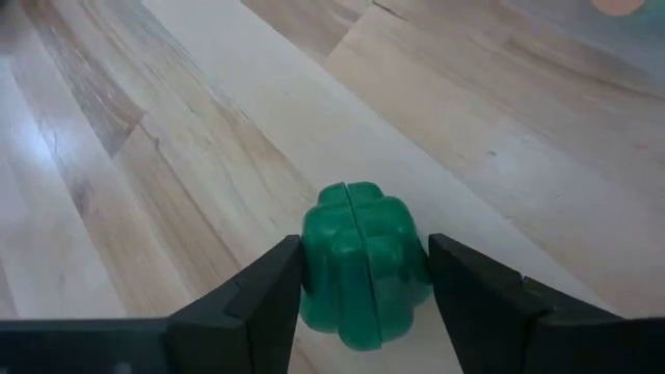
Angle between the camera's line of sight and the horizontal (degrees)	64
